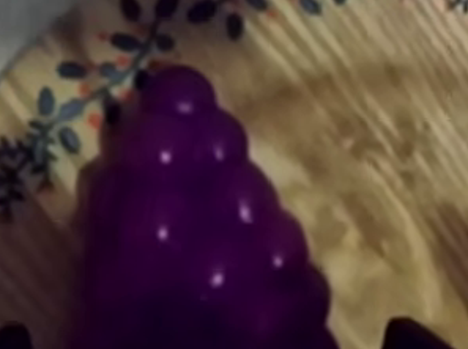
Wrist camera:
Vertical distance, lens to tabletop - 18.1 centimeters
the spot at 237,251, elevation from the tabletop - 4.7 centimeters
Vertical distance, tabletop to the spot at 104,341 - 4.3 centimeters
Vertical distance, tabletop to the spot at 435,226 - 0.0 centimeters
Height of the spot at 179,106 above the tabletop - 2.8 centimeters
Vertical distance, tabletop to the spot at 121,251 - 4.1 centimeters
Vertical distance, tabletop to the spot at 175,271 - 4.6 centimeters
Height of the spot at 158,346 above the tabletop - 4.8 centimeters
